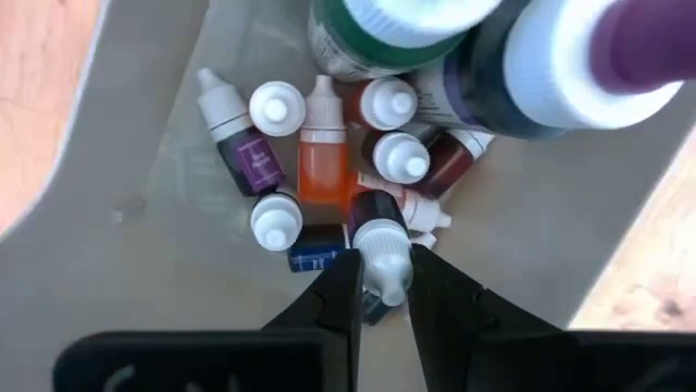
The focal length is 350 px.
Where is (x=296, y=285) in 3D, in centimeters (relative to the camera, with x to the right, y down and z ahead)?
(-2.5, 4.2, 16.6)

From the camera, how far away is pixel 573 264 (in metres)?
0.189

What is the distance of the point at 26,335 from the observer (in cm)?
15.4

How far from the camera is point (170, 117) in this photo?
138 mm

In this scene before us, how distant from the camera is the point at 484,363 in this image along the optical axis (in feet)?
0.182

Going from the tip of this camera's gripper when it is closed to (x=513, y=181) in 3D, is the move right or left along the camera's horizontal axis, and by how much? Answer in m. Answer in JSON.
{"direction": "right", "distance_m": 0.069}

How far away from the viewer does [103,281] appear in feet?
0.501

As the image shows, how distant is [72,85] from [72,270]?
0.253 ft

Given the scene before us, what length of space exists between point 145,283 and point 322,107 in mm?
113

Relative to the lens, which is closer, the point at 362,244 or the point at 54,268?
the point at 362,244

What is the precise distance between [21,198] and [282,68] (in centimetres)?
11.7

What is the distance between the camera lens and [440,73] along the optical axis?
0.095m

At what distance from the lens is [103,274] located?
15.2cm

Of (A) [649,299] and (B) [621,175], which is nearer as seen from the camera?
(B) [621,175]

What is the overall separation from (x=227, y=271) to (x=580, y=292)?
18.8 centimetres

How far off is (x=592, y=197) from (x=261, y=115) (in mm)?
169

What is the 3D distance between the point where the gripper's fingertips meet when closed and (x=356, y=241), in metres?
0.011

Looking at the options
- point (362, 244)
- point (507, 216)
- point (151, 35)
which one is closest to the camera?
point (362, 244)

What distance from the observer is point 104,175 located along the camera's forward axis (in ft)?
0.465

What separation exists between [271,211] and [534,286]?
0.492ft

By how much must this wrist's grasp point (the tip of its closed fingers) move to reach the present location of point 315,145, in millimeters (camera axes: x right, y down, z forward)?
(-23, -37, 15)

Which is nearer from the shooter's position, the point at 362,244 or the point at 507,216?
the point at 362,244

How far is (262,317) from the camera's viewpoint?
0.552ft

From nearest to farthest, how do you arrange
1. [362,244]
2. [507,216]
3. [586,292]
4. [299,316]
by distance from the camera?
1. [299,316]
2. [362,244]
3. [507,216]
4. [586,292]

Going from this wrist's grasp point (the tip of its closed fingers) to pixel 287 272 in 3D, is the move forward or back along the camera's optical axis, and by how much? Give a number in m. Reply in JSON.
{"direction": "forward", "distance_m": 0.054}

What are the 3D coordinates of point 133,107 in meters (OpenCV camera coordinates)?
(-0.085, -0.035, 0.136)

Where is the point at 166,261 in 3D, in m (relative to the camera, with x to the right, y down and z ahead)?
(-0.081, 0.029, 0.155)
